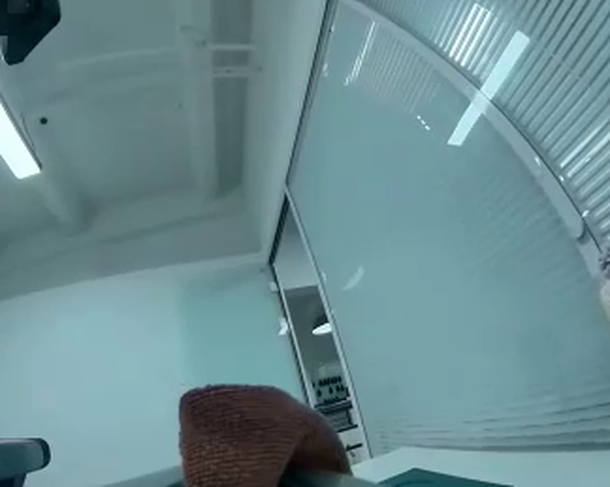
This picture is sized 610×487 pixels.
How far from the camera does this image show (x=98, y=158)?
2212mm

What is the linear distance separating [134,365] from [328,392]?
2.724 m

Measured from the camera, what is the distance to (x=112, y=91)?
1.837 meters

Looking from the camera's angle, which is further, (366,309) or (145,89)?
(145,89)

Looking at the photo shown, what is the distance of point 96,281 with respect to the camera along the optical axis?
212.4 cm

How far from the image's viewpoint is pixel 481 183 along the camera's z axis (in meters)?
0.628

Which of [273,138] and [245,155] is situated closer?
[273,138]

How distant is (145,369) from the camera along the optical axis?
5.946ft

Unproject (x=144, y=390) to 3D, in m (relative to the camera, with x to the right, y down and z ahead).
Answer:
(-1.214, 1.086, 1.719)

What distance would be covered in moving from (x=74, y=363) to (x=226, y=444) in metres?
2.585

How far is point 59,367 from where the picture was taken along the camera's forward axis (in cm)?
161.0

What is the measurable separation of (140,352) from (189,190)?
1.810 meters

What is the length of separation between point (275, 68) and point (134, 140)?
1.435 metres

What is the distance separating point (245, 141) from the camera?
107.59 inches

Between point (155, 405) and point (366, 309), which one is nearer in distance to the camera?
point (366, 309)

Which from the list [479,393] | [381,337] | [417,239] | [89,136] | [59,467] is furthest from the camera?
[89,136]

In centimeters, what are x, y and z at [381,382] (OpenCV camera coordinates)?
(32.4, 53.5, 104.5)

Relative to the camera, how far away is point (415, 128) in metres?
0.801

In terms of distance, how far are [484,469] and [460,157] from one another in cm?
73.1

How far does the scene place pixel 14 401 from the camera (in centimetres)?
132.3

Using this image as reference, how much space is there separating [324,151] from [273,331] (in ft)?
4.946

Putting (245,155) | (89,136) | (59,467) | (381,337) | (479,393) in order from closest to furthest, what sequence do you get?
(479,393) → (381,337) → (59,467) → (89,136) → (245,155)

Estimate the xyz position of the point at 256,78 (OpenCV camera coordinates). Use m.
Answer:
(-0.310, -1.257, 2.078)
